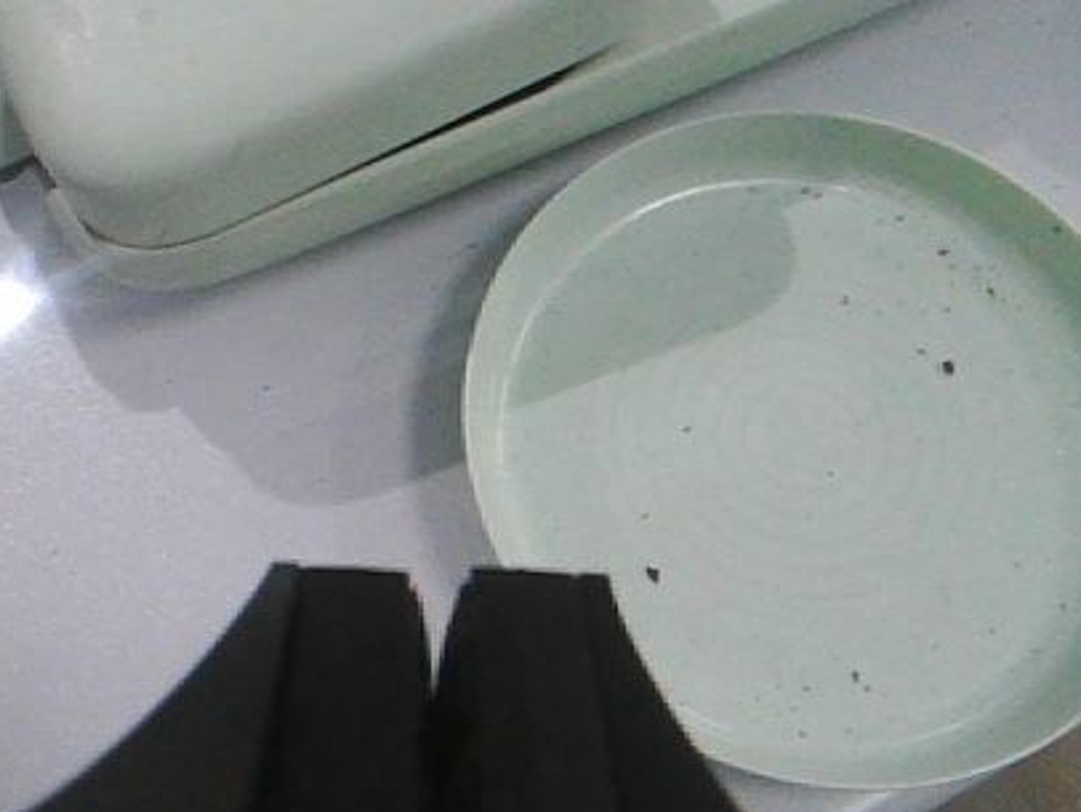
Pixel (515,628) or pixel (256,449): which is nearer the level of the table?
pixel (256,449)
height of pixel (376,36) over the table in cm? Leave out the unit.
9.5
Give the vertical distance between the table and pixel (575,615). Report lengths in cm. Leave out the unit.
23.2
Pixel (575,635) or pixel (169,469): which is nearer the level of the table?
pixel (169,469)
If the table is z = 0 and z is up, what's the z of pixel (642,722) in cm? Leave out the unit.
24.2
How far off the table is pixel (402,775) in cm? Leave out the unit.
24.6
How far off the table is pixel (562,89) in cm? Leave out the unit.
5.9
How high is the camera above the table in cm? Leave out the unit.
33.5
